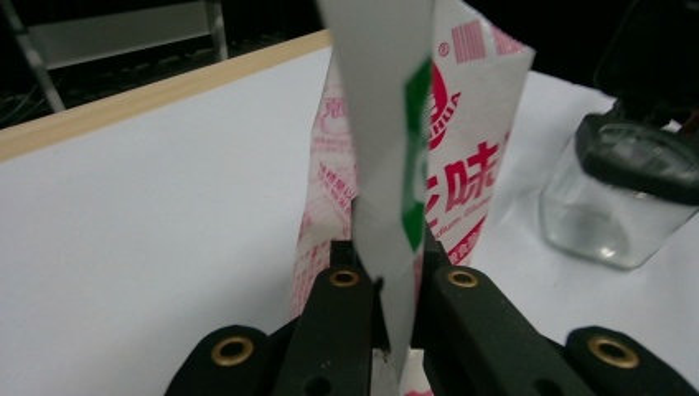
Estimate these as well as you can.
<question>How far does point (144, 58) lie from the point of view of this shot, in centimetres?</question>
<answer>~193.9 cm.</answer>
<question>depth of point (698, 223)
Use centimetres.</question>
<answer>~30.6 cm.</answer>
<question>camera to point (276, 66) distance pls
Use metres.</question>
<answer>~0.470 m.</answer>
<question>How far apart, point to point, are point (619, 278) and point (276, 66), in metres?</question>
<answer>~0.428 m.</answer>
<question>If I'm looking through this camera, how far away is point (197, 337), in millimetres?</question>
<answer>~194 mm.</answer>
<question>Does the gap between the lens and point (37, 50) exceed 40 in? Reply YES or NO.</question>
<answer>YES.</answer>
